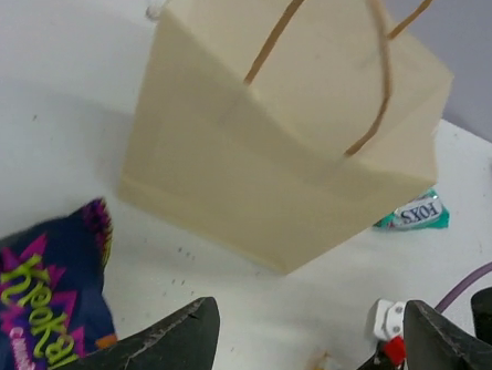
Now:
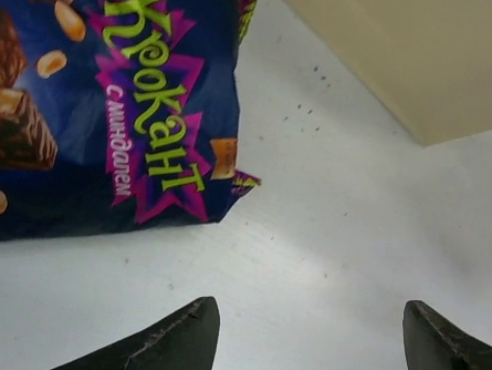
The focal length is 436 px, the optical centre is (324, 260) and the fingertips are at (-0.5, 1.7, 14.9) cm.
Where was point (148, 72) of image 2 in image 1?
[39, 311]
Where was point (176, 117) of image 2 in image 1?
[64, 336]
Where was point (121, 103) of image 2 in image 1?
[22, 338]
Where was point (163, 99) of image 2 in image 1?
[52, 327]
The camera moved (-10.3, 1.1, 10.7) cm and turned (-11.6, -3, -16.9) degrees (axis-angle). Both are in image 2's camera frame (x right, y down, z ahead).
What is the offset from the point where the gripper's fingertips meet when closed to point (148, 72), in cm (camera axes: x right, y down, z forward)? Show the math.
Match in image 1: (39, 311)
Lens distortion: too large to triangulate
Estimated depth ≈ 23.9 cm
Right of the camera ≈ -9.8 cm
Down from the camera ≈ -10.4 cm
From the fingertips = (right, down, depth) - fingertips = (-9.8, -10.4, 23.9) - (-0.5, 1.7, 14.9) = (-9.3, -12.1, 9.0) cm
Between the fingers? no
